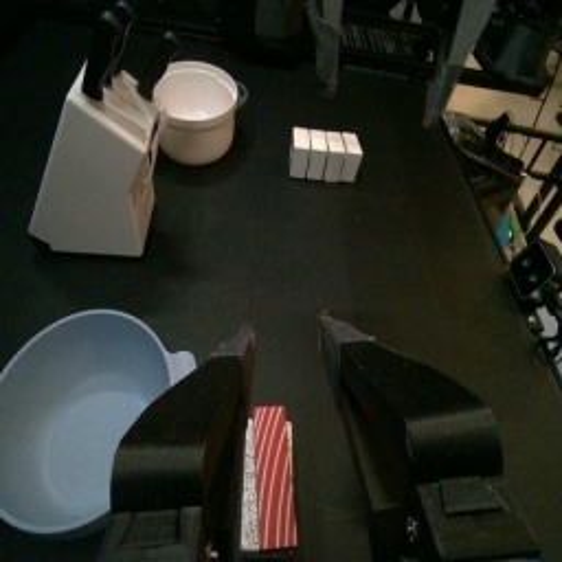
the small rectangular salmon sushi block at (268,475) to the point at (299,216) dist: 24.5 centimetres
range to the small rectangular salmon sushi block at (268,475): 25.0 centimetres
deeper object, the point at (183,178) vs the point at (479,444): the point at (183,178)
